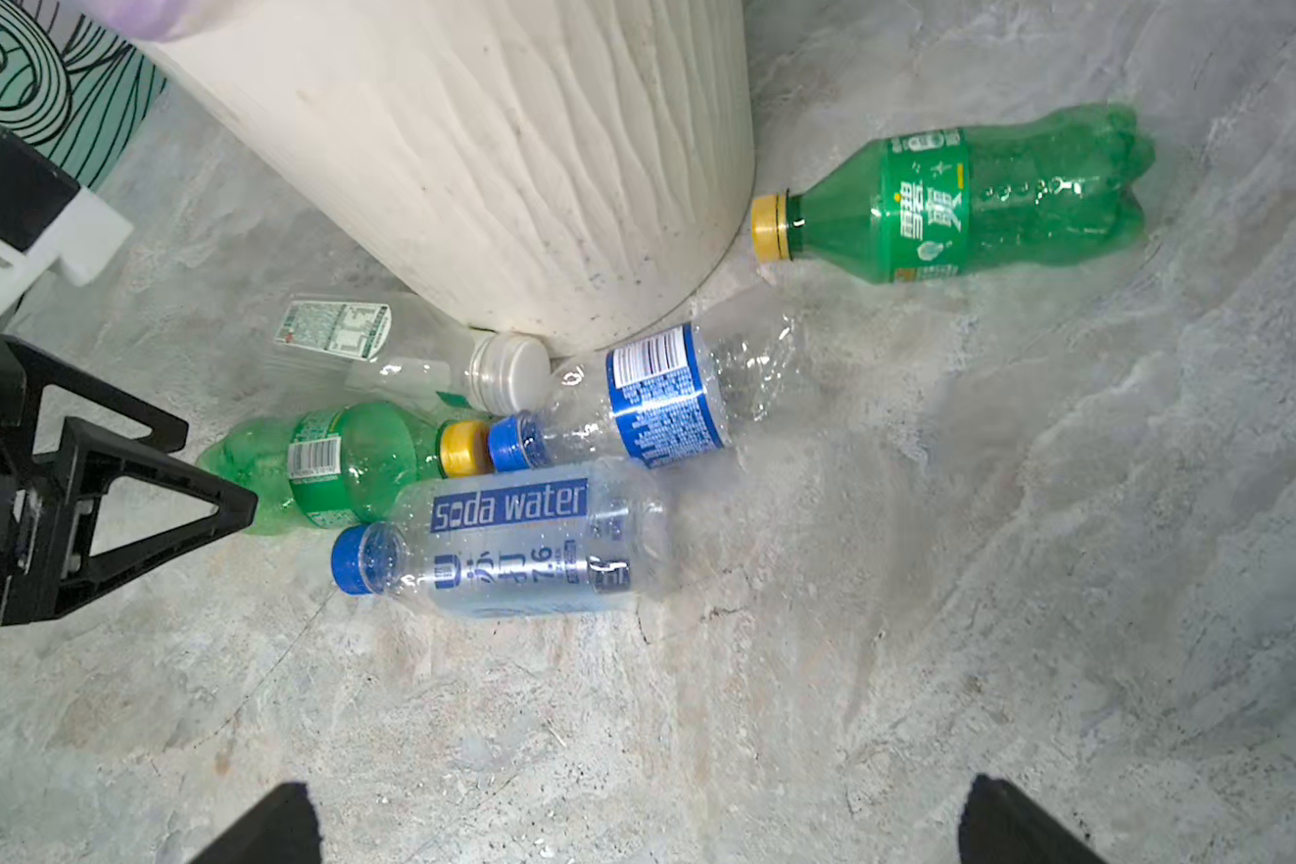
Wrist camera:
(1) In a photo editor, should I drag the blue-labelled bottle at column 534, row 542 left or right to bring it horizontally closer to the green yellow-capped bottle at column 938, row 203?
Solution: Right
(2) Which way would a fan aimed from the green yellow-capped bottle at column 938, row 203 at the blue-labelled bottle at column 534, row 542 push the air, right or left as seen by the camera?
Solution: Left
(3) In image coordinates where y increases downward, which object has the bigger y value: the blue-labelled bottle at column 534, row 542 or the green yellow-capped bottle at column 938, row 203?
Solution: The blue-labelled bottle
